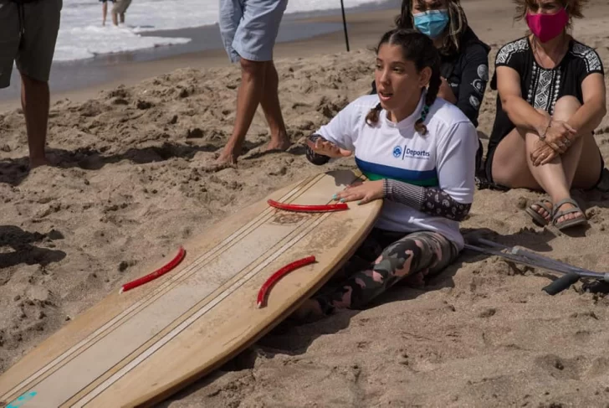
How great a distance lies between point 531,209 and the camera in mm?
4145

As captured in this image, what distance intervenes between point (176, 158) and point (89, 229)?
4.06ft

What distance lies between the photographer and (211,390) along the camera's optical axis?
8.77ft

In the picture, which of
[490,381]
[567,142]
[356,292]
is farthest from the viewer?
[567,142]

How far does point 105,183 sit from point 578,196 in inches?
102

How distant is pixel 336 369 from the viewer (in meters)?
2.71

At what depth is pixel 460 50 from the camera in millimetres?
4398

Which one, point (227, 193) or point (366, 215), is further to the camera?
point (227, 193)

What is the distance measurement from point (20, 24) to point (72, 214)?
1.39 m

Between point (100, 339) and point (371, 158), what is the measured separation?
1.33 meters

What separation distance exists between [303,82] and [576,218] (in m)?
3.37

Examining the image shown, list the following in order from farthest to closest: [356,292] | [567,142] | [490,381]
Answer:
[567,142] > [356,292] > [490,381]

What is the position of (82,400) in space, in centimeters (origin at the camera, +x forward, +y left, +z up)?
(263, 66, -59)

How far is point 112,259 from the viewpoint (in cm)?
395

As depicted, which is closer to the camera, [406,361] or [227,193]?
[406,361]

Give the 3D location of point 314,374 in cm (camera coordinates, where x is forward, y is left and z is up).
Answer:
(269, -3, -52)

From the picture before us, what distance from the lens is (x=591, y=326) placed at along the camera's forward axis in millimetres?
2900

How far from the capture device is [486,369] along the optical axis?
2.58 metres

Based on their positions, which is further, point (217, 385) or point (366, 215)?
point (366, 215)

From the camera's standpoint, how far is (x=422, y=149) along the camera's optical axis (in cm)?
343

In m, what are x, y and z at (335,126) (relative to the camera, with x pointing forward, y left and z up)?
(3.71, -0.13, 0.33)

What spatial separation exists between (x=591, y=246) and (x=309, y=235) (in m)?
1.26

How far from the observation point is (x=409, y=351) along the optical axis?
281 cm
